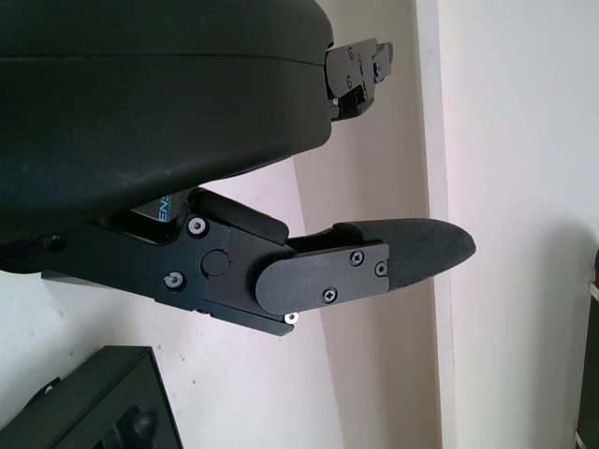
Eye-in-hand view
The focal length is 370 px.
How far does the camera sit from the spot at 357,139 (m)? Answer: 0.519 m.
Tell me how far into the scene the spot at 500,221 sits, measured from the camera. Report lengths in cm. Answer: 50.9 cm.
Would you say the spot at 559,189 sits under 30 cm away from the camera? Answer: No.
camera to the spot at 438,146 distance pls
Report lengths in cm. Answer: 45.9 cm.
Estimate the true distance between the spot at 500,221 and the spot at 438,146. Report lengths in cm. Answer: 15.0 cm.
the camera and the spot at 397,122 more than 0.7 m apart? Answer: No.
